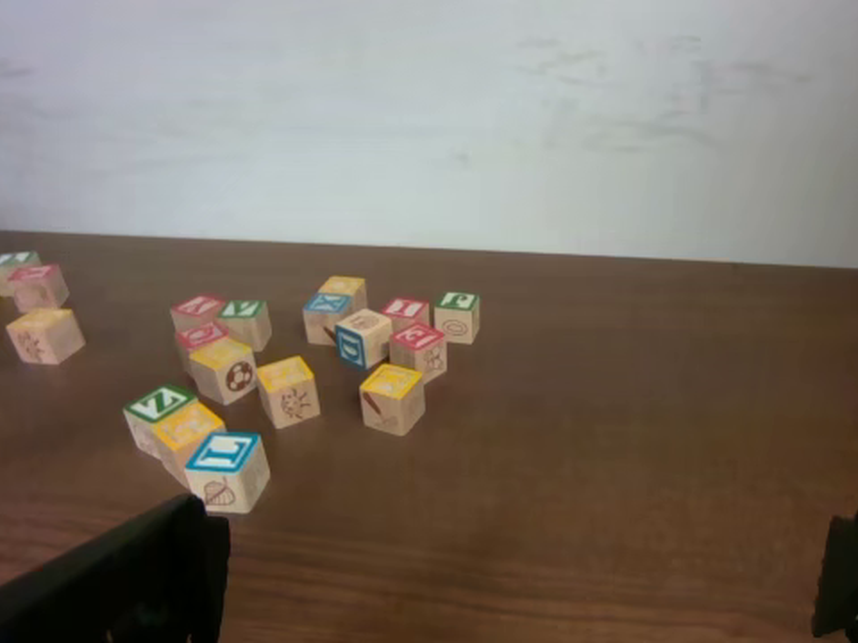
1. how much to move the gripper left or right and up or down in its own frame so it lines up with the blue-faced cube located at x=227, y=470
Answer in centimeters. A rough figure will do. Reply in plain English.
Move 14 cm to the left and 12 cm down.
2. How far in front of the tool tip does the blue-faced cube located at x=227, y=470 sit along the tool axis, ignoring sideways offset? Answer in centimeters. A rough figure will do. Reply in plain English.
17 cm.
